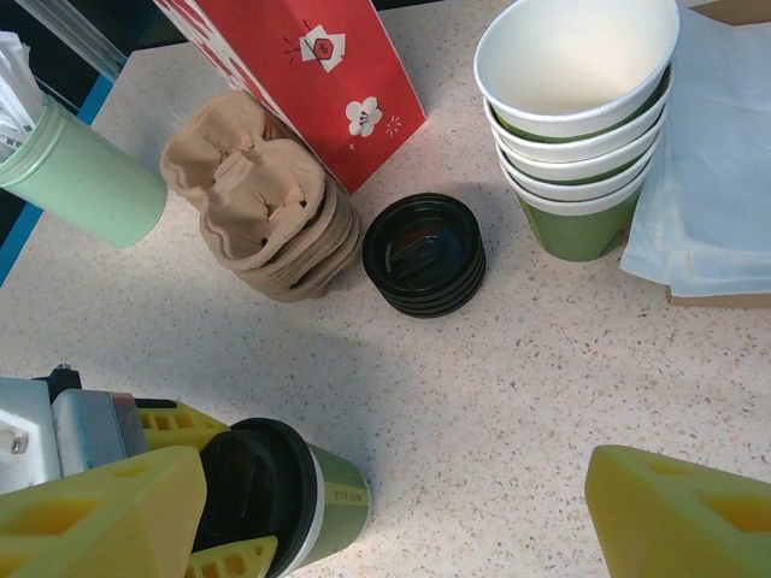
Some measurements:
If you stood facing the lens, would the round black plastic lid at x=422, y=243 be on your right compared to the top cup at x=566, y=69?
yes
If this photo were flipped top-to-bottom, which side of the round black plastic lid at x=422, y=243 would the top cup at x=566, y=69 be on: right or left?
right
If you moved straight from the lens to each object at the same pace, which trip, to the round black plastic lid at x=422, y=243 or the top cup at x=566, y=69, would be slower?
the round black plastic lid
Would it be accurate to say the top cup at x=566, y=69 is farther from the camera than the round black plastic lid at x=422, y=243?
no
